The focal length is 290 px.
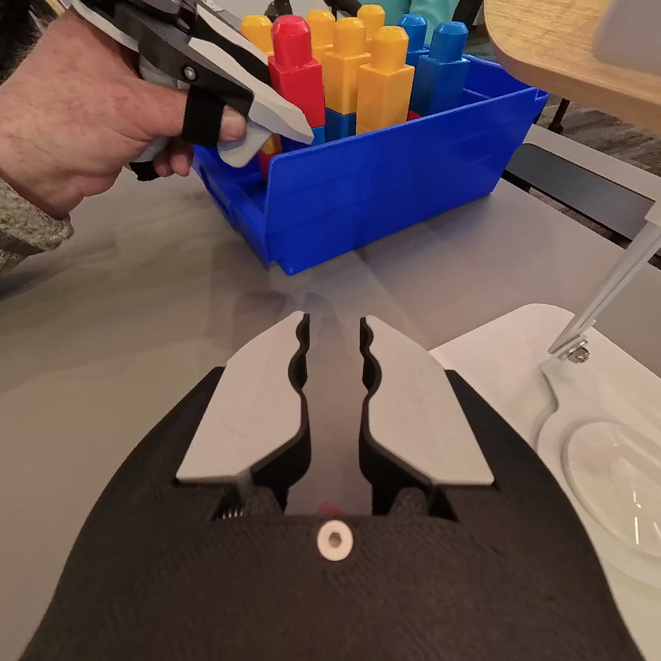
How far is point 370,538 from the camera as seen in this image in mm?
50

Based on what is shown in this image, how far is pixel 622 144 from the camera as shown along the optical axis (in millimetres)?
2279

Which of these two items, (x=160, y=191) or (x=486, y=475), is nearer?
(x=486, y=475)

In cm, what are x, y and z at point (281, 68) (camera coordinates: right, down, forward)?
(-3.3, -18.1, 20.8)

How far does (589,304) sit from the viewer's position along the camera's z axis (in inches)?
5.42

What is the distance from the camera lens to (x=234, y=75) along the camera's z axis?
0.186 metres

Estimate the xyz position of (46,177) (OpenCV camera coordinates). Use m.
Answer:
(-0.179, -0.096, 0.191)

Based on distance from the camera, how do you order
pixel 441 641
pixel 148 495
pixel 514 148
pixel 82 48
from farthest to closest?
pixel 514 148 > pixel 82 48 > pixel 148 495 > pixel 441 641

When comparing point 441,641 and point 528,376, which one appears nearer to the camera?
point 441,641

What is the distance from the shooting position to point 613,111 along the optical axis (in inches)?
3.07

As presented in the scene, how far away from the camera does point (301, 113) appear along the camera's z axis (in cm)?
21.9

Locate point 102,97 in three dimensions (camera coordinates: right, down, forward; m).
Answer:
(-0.131, -0.134, 0.175)

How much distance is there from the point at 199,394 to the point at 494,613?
0.078 metres

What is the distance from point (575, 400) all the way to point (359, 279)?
17.1 centimetres

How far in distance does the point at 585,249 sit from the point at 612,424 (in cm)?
19.3

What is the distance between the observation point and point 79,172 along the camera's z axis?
0.647 ft

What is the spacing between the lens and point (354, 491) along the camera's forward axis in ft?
0.511

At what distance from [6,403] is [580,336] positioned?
1.176 feet

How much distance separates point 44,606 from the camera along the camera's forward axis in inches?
5.13

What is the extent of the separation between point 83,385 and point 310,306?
0.162m

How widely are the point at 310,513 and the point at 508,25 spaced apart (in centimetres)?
21.0

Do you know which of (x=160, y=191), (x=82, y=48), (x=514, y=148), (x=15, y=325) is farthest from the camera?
(x=160, y=191)

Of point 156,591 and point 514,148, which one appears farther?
point 514,148
